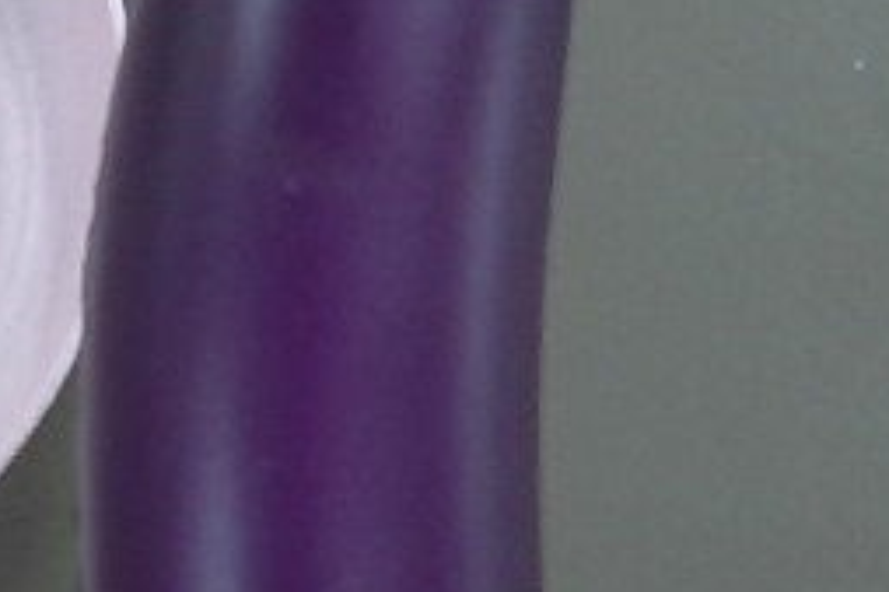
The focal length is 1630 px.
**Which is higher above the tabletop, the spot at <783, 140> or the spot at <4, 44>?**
the spot at <4, 44>

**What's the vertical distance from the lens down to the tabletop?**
319 mm

